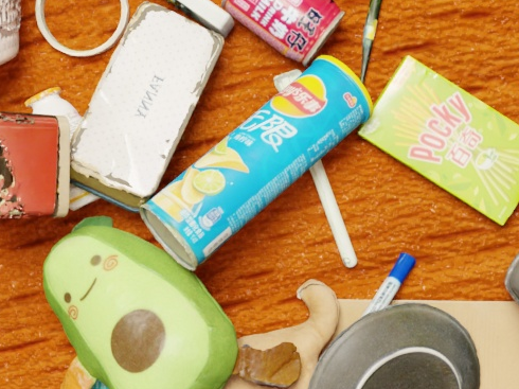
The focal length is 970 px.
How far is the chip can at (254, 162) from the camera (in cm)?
82.5
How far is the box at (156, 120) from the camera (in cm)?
84.6
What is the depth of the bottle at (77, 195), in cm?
88.4
